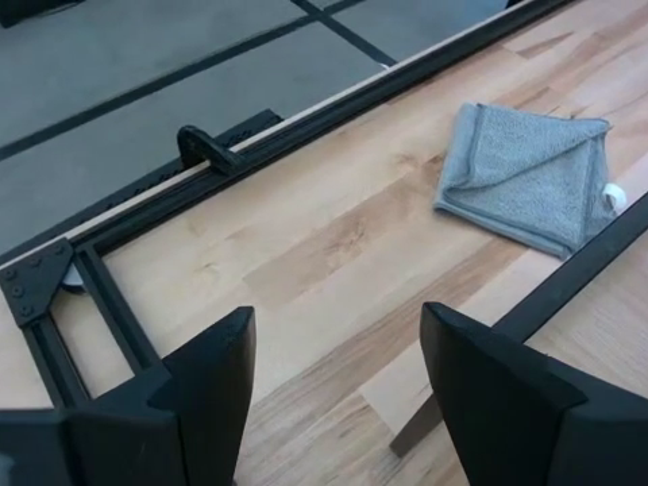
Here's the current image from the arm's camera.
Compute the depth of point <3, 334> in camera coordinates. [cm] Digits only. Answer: 33.3
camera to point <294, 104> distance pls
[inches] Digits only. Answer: 69.8
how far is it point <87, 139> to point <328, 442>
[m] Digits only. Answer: 1.705
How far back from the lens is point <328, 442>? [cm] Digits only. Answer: 30.4
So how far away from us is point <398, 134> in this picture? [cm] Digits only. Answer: 48.3
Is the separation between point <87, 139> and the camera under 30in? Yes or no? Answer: no
